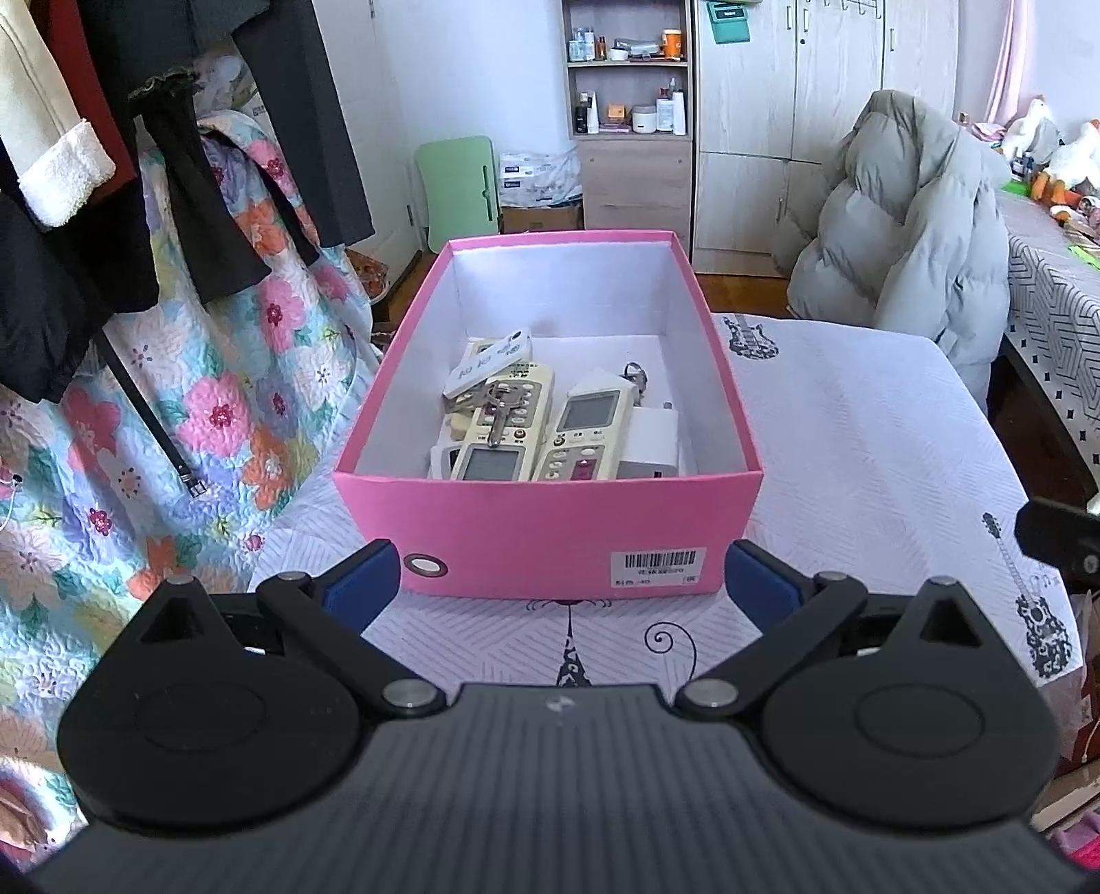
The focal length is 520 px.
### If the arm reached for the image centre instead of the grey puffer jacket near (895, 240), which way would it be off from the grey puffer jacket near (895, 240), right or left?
left

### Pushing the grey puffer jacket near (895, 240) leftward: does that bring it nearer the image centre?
yes

